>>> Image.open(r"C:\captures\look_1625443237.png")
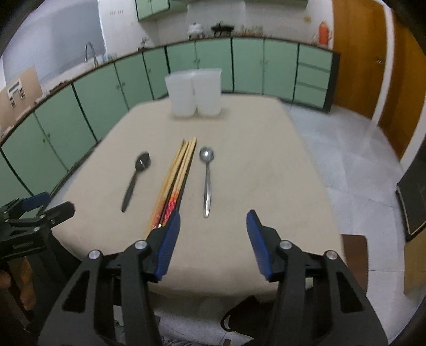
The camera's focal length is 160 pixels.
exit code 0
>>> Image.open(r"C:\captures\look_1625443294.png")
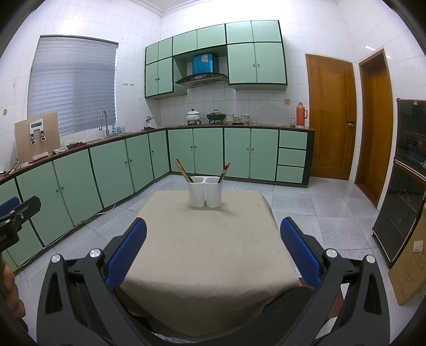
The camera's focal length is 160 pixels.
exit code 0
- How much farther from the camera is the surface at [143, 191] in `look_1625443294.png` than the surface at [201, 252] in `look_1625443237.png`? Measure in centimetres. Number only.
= 186.4
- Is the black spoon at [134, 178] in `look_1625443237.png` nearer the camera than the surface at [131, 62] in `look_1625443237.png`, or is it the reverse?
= black spoon at [134, 178] in `look_1625443237.png`
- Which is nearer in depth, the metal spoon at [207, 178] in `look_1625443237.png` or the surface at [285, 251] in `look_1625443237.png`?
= surface at [285, 251] in `look_1625443237.png`
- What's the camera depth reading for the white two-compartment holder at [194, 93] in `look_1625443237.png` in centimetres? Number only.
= 40.5
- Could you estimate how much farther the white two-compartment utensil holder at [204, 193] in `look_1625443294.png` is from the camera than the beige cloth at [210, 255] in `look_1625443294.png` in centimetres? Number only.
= 26.4
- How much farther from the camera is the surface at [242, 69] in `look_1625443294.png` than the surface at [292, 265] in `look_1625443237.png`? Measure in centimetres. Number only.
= 178.6
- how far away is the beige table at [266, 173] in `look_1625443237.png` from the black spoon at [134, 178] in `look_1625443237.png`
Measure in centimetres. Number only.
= 25.0
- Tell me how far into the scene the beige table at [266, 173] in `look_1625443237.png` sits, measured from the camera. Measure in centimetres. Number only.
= 28.2
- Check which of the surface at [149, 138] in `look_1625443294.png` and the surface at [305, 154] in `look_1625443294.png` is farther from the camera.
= surface at [149, 138] in `look_1625443294.png`
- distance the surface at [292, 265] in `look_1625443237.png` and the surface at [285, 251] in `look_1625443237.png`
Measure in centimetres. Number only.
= 1.0
